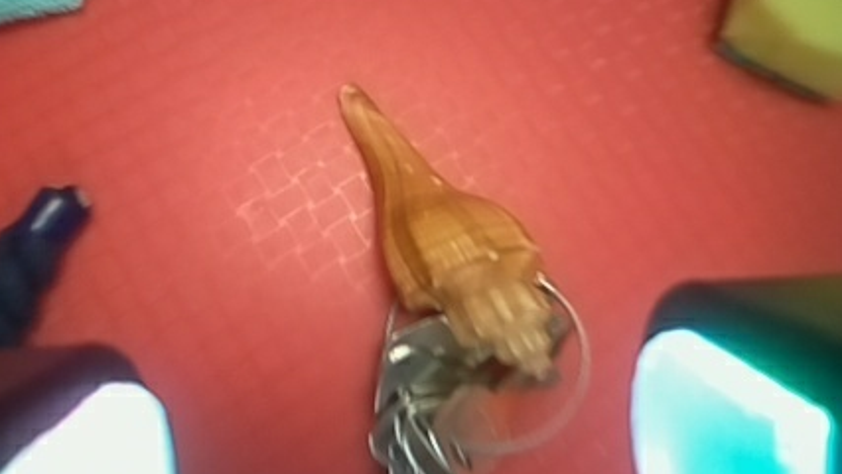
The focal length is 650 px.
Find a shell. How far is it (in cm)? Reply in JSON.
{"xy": [462, 257], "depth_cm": 14.4}
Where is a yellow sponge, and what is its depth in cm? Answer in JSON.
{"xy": [807, 24], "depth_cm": 18.0}
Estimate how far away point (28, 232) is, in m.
0.151
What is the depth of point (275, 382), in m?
0.162
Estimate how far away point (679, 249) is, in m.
0.185
